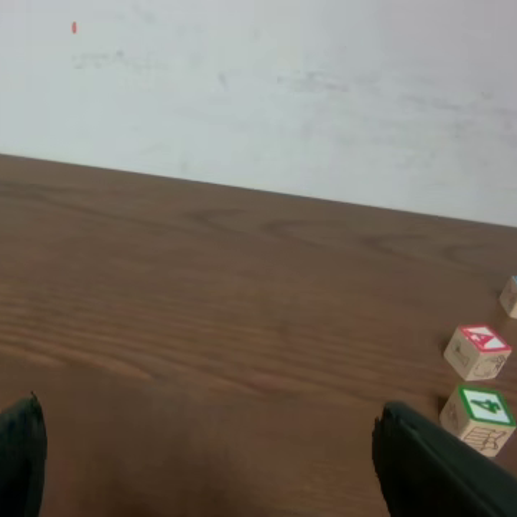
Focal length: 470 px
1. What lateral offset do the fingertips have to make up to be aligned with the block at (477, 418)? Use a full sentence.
The lateral move that lines the hand up with the block at (477, 418) is 6.4 inches to the right.
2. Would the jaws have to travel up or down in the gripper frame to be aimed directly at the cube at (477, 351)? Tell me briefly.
Go down.
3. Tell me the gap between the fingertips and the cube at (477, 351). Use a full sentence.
The distance from the fingertips to the cube at (477, 351) is 12.5 inches.
